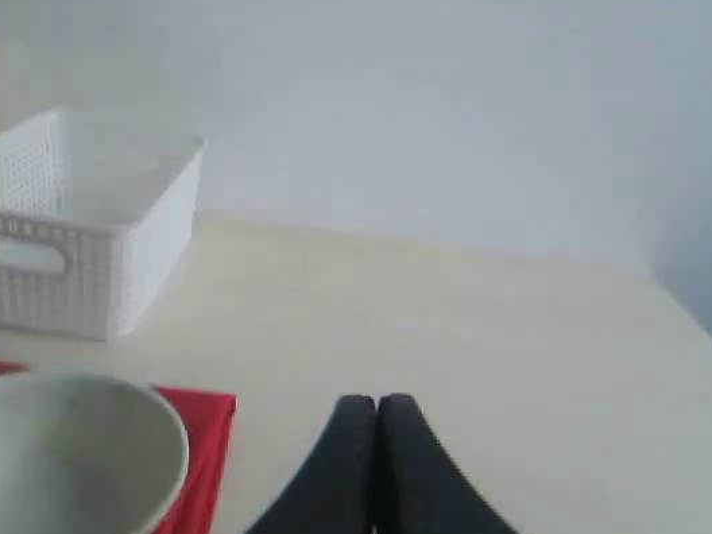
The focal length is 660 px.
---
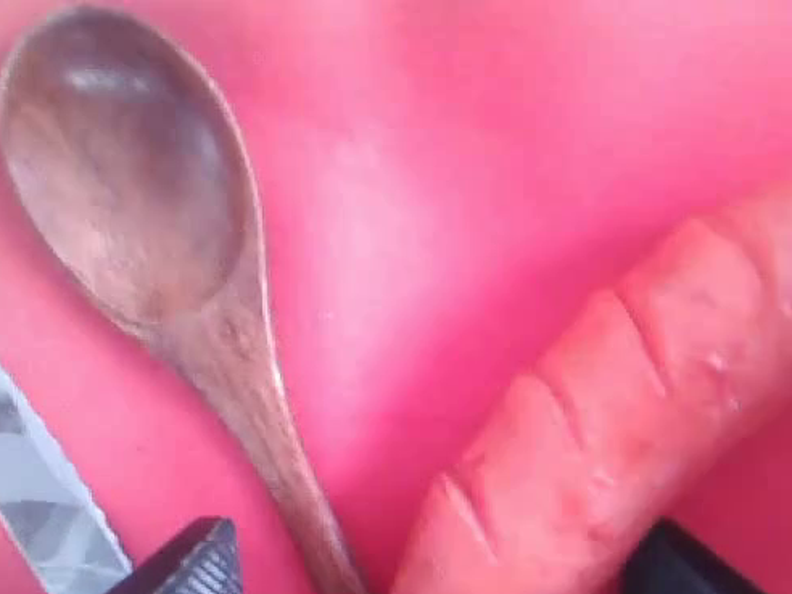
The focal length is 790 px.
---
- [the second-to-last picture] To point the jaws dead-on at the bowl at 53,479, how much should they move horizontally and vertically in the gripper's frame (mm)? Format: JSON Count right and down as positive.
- {"right_mm": -161, "down_mm": 154}
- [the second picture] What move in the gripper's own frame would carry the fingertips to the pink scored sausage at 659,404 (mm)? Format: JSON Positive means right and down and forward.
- {"right_mm": 29, "down_mm": -31, "forward_mm": -11}
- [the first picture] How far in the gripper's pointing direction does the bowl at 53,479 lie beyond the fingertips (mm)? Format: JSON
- {"value_mm": 182}
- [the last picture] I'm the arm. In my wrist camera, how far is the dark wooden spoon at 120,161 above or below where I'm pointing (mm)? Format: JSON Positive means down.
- {"down_mm": -56}
